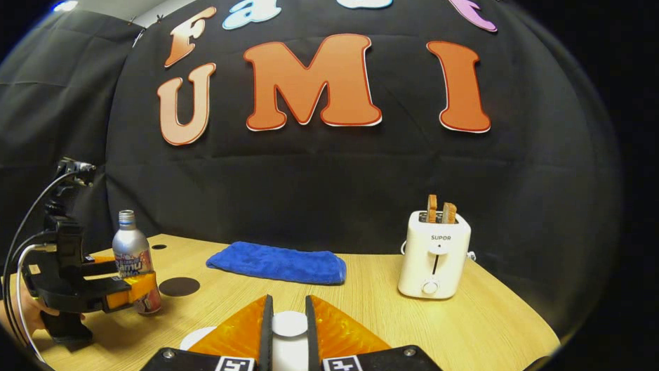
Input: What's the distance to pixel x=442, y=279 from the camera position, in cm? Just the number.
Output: 34.2
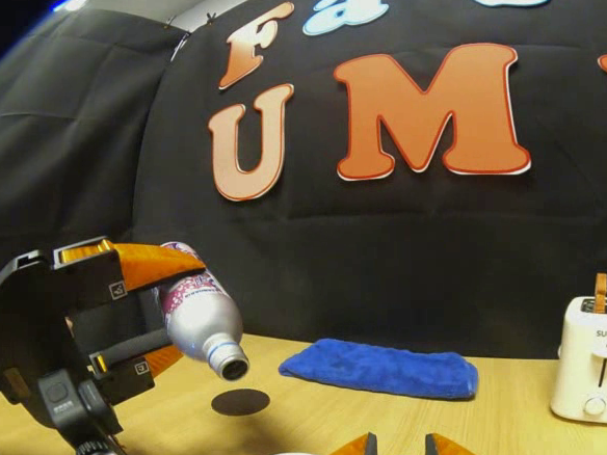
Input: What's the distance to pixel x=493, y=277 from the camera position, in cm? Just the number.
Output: 51.6
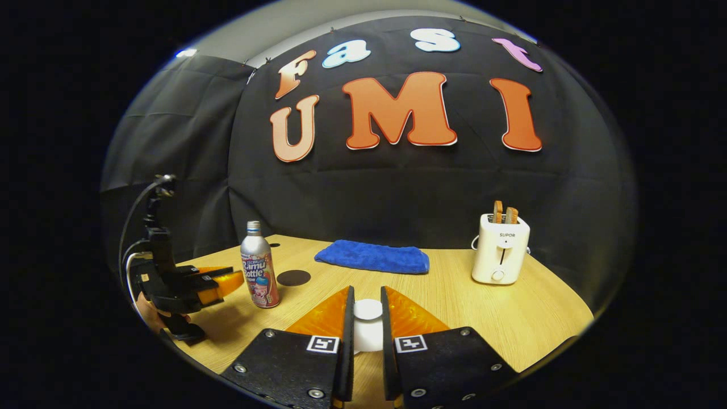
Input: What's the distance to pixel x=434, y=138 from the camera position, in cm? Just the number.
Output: 50.0
